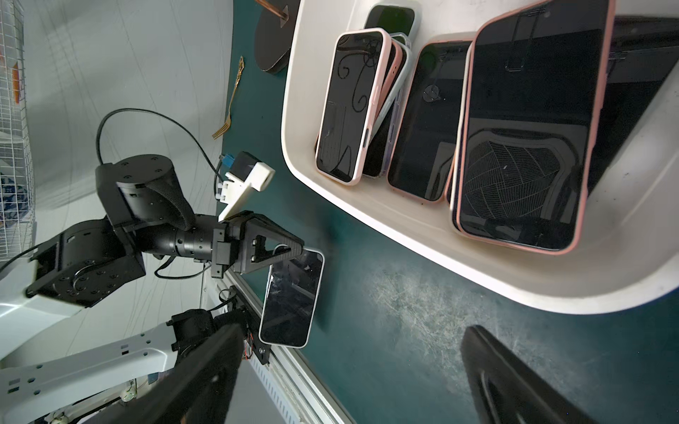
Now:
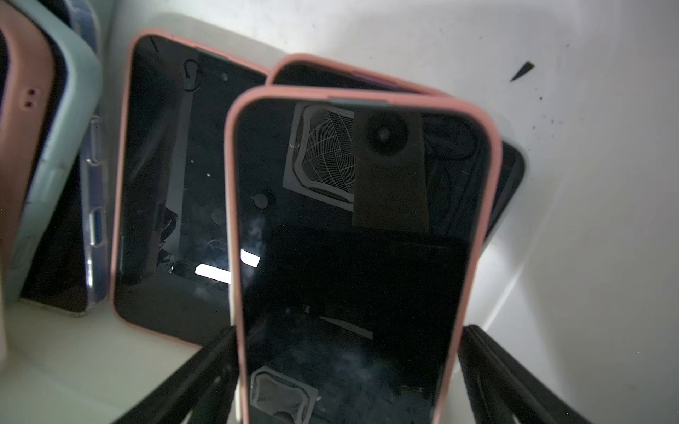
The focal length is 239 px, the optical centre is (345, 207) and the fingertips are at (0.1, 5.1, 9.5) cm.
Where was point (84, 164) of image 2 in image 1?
[395, 103]
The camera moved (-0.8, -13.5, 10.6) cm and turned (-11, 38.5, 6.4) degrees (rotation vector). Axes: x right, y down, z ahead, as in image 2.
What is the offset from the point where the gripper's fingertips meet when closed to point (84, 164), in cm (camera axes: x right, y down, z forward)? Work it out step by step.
Same point in image 1: (395, 103)
Lens distortion: small, but non-square pixels can throw off triangulation
Depth ≈ 11.0 cm
Right of the camera ≈ -12.1 cm
Down from the camera ≈ -1.8 cm
From the fingertips = (right, down, depth) - fingertips = (-12.1, -1.8, 11.0) - (0.1, 5.1, 9.5) = (-12.2, -6.9, 1.5) cm
Would the fingertips close on that exact spot? no
